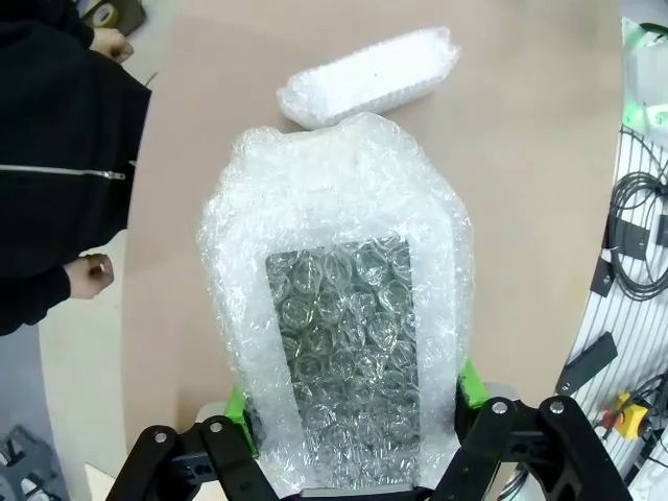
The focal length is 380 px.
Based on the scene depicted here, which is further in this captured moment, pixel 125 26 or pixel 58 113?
pixel 125 26

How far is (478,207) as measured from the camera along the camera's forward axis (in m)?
0.407

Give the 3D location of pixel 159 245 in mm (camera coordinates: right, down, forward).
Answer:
(-211, -11, 427)

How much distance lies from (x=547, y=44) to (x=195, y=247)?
19.94 inches

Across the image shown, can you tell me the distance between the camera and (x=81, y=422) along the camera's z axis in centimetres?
142.0

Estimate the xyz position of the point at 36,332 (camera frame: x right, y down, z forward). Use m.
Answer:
(-1.396, 0.367, 1.358)

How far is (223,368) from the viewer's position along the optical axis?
44.9 cm

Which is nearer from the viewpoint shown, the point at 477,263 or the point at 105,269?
the point at 477,263

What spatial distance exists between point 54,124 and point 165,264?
22.1 cm

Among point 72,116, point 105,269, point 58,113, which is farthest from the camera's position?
point 105,269

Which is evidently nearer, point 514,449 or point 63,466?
point 514,449

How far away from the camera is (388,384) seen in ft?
0.360

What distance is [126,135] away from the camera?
47.0 centimetres

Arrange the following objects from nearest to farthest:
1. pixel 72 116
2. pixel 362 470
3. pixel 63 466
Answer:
pixel 362 470, pixel 72 116, pixel 63 466

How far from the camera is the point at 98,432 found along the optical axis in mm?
1424

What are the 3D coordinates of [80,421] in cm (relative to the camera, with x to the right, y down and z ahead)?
(-122.6, 81.1, 142.0)

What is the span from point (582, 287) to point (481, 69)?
0.303 meters

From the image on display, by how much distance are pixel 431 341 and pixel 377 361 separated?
0.017 m

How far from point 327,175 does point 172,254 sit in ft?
1.252

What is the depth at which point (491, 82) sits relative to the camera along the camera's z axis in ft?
1.256

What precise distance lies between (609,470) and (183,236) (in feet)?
1.452

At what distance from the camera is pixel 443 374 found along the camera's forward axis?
0.110m

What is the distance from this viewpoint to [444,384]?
11.1cm
